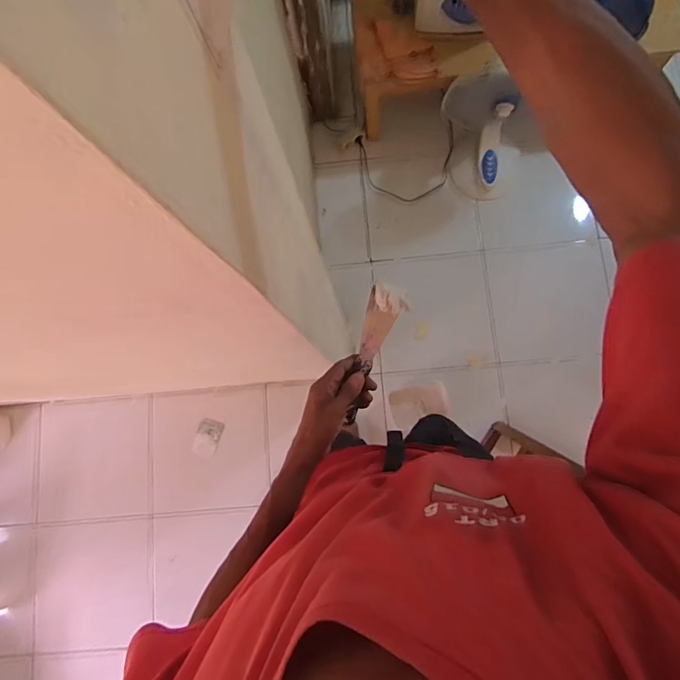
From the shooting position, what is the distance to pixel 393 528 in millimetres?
307

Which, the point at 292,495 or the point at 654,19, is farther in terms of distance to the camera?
the point at 654,19

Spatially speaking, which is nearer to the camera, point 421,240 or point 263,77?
point 263,77

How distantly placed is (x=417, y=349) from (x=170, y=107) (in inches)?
53.67

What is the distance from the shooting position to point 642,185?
0.26m

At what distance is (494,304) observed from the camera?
1502 millimetres

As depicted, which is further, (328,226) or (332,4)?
(332,4)

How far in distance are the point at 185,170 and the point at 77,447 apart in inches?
64.65

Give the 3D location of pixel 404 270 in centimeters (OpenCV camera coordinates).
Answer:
(23.5, -25.1, 156.4)

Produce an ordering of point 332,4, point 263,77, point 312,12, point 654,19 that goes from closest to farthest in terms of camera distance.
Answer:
point 263,77, point 312,12, point 654,19, point 332,4

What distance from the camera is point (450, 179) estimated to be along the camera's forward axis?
1595 millimetres

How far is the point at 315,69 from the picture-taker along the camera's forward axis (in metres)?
1.42

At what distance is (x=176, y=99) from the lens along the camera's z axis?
218 mm

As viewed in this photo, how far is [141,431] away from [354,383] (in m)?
1.22

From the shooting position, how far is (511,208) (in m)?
1.49

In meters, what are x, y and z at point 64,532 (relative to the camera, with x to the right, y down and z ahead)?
(-0.956, 0.666, 1.577)

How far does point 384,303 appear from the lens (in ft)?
1.83

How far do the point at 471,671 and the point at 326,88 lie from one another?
65.21 inches

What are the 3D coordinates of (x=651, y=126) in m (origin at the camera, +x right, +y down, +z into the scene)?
(0.180, -0.123, 0.245)

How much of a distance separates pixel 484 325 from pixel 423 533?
130.4 cm

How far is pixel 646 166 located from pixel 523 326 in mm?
1260

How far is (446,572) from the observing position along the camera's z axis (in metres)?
0.24

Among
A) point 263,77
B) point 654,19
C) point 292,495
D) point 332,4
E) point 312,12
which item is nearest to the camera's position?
point 292,495
